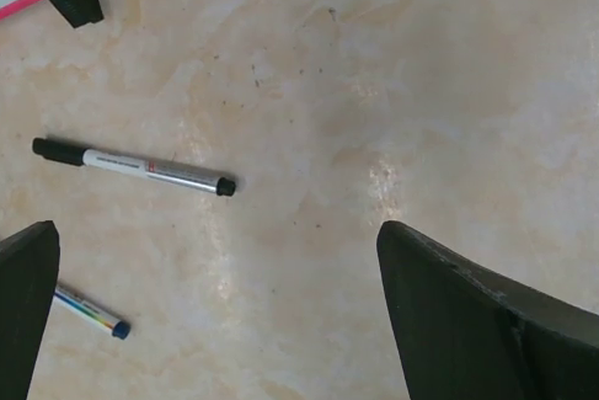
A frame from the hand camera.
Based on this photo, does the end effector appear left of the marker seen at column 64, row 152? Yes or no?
no

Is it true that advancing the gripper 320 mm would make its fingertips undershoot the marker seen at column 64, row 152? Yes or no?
no

